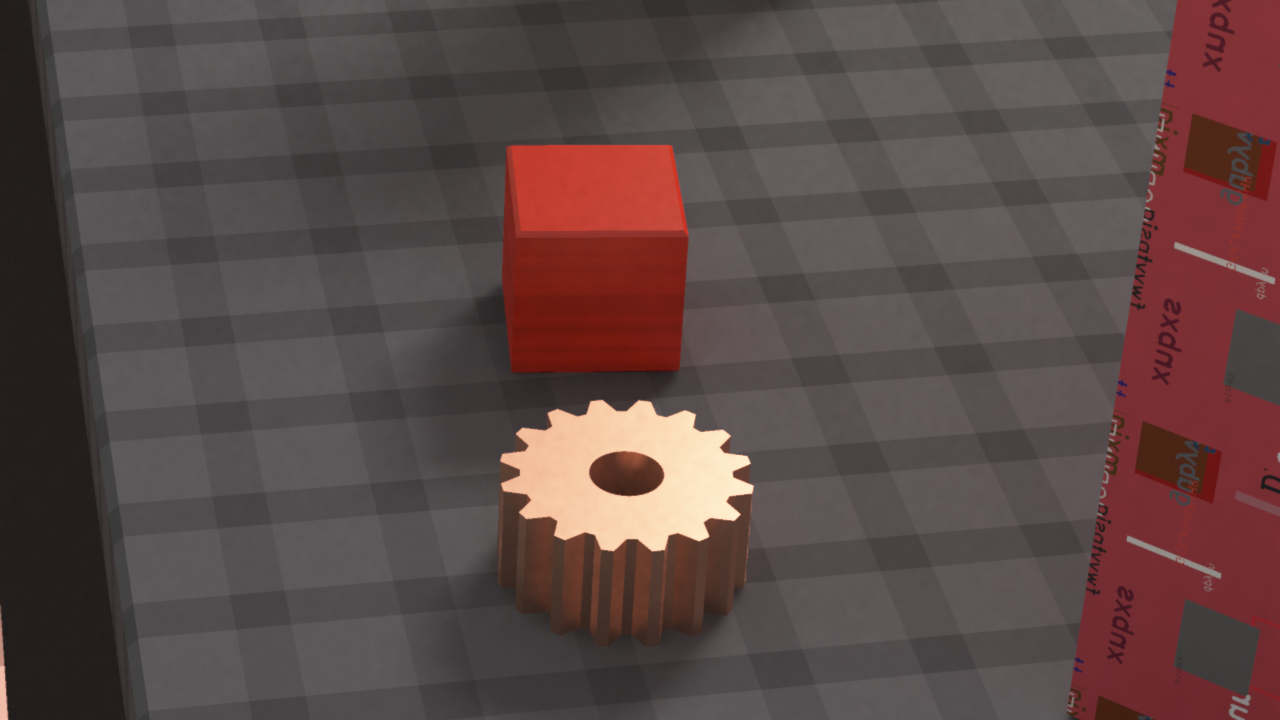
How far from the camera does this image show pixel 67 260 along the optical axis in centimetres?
74.1

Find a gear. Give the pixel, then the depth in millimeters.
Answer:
(623, 522), 615 millimeters

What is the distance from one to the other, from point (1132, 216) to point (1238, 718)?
0.588 feet

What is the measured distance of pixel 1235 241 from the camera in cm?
54.6

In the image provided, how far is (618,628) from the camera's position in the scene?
2.038ft

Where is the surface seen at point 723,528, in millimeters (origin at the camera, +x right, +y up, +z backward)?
(14, -29, -618)

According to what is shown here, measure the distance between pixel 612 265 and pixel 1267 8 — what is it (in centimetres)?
18.2

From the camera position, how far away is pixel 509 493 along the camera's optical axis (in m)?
0.621

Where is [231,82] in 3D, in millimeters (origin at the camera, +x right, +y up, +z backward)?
(-89, 60, -772)

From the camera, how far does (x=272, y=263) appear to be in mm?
714

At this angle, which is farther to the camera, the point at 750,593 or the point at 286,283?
the point at 286,283

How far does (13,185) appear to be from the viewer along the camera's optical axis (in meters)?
1.244

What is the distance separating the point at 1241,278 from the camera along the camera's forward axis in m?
0.548

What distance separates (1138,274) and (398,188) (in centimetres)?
22.3

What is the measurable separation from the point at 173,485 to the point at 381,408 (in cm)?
4.5

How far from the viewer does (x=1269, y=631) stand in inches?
22.74

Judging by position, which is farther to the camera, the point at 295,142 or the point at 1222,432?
the point at 295,142

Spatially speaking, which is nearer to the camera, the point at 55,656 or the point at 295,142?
the point at 295,142
